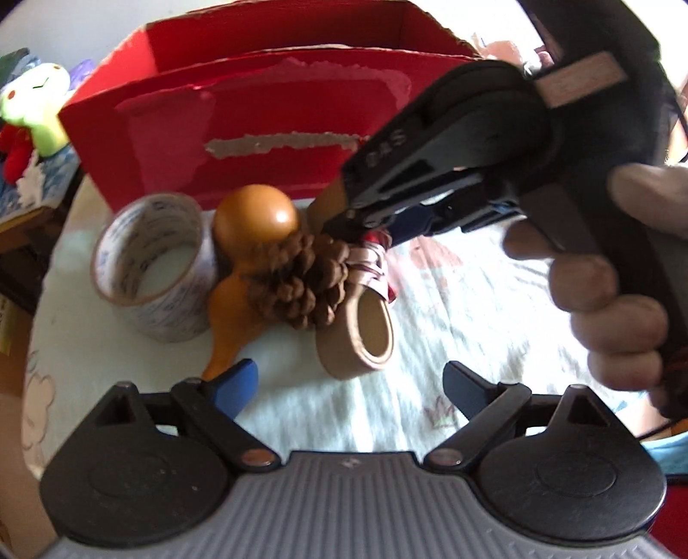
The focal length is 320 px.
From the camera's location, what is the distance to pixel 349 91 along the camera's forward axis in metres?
0.165

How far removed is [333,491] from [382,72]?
19.5 centimetres

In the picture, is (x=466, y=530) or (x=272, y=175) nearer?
(x=466, y=530)

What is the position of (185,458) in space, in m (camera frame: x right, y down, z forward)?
(-0.035, 0.036, 0.055)

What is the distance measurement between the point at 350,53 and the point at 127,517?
0.204 meters

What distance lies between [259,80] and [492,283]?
22.2 cm

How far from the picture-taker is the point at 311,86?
157 mm

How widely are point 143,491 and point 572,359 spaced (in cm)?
28.1

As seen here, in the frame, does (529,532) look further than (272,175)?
No

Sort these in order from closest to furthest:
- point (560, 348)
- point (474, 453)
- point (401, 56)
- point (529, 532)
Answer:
point (529, 532)
point (474, 453)
point (401, 56)
point (560, 348)

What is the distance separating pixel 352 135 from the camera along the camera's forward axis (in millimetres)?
198

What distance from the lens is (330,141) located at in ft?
0.656

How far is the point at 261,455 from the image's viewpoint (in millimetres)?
62

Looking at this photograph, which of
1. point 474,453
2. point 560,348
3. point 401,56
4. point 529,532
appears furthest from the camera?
point 560,348

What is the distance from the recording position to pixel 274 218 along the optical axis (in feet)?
0.590

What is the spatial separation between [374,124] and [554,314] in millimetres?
209

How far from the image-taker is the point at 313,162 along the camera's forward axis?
0.704 ft

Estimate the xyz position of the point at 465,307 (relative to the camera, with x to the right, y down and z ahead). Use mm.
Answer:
(86, 14, 229)

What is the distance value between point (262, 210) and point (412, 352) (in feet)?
0.435

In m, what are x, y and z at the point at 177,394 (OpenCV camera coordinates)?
(-0.053, 0.032, 0.084)

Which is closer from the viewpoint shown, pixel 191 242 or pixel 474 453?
pixel 474 453

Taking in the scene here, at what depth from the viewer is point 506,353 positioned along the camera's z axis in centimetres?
21.4

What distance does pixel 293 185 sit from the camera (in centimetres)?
23.1
